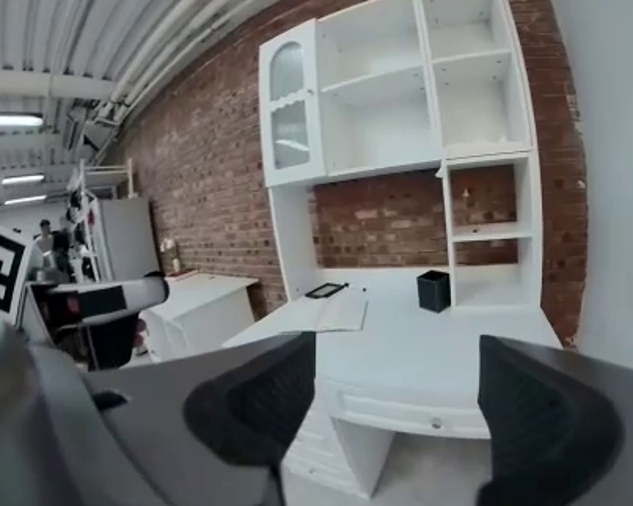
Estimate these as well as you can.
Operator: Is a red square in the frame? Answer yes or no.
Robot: no
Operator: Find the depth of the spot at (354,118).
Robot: 97.1 centimeters
